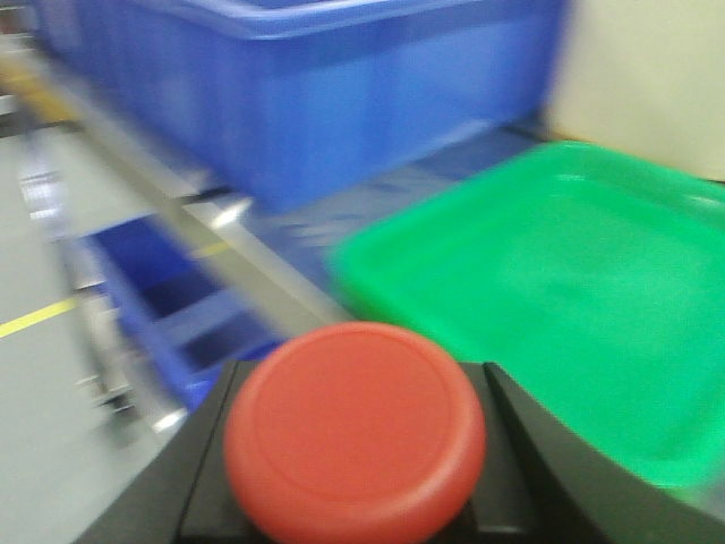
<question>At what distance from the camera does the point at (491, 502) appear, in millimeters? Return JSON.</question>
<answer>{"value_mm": 81}</answer>
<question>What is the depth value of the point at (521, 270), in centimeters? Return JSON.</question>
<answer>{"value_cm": 40.0}</answer>
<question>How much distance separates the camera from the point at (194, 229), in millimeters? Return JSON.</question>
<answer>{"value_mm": 444}</answer>
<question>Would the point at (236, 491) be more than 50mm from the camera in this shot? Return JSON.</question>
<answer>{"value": true}</answer>
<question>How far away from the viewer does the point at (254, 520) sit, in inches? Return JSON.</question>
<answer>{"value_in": 2.8}</answer>
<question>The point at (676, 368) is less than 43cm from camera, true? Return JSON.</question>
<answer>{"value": true}</answer>
